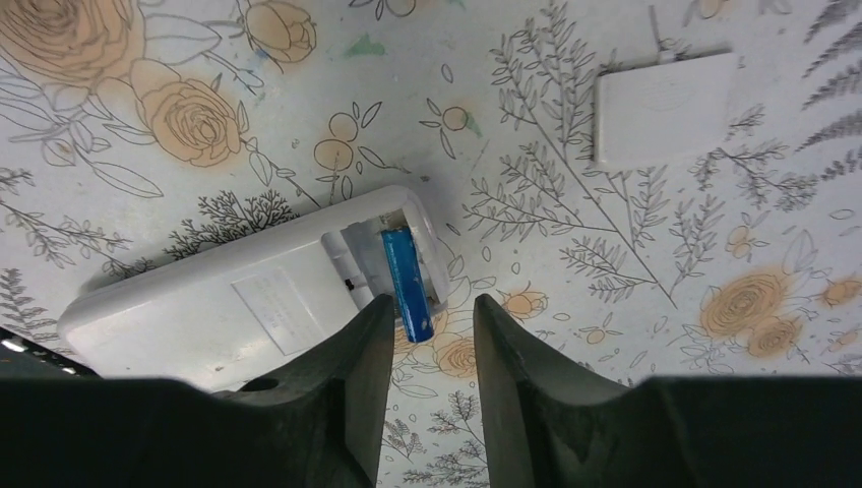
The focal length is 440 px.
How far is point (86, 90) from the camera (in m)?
0.12
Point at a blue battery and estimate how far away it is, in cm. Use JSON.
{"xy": [399, 244], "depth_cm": 15.0}
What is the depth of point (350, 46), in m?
0.13
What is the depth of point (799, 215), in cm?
19.2
